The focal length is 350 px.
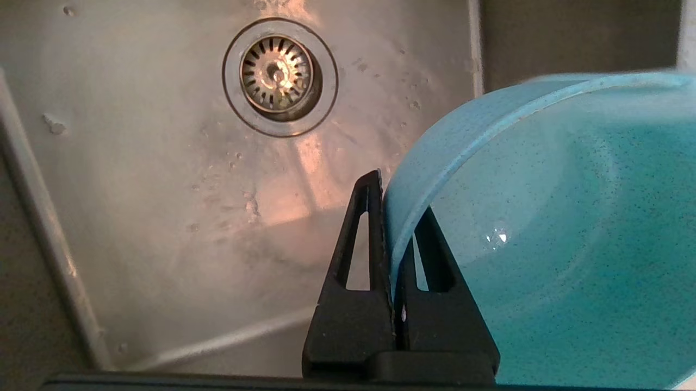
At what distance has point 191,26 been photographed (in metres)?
0.318

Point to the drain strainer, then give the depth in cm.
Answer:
(279, 74), 33.5 cm

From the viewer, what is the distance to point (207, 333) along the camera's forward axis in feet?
1.164

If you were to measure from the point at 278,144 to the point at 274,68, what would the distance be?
72mm

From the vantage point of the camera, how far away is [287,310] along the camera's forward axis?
0.380 meters

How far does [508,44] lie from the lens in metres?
0.332

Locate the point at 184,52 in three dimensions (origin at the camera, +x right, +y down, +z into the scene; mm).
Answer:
(-145, -130, 307)

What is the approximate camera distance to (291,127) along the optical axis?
0.351m

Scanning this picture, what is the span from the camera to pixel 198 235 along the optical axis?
33.6 centimetres

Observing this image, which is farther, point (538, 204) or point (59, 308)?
point (59, 308)

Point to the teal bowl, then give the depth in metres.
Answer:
[550,234], 0.156 metres

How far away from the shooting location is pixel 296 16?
1.052 feet

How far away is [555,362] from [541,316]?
0.061ft

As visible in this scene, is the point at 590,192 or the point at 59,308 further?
the point at 59,308

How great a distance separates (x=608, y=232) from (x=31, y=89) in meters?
0.406

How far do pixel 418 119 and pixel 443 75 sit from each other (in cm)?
5.4

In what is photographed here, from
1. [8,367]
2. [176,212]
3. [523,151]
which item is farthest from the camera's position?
[176,212]

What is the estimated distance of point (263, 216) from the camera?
356 mm

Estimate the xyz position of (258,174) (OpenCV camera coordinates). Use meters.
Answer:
(-0.089, -0.026, 0.347)
